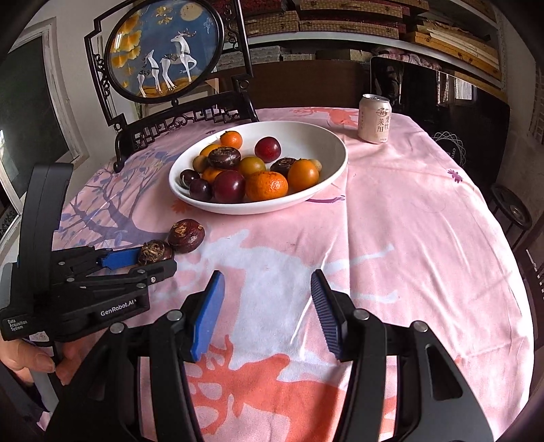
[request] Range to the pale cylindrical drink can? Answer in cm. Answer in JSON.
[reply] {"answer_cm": 30.9}
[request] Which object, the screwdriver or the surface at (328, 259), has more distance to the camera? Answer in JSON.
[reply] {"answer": null}
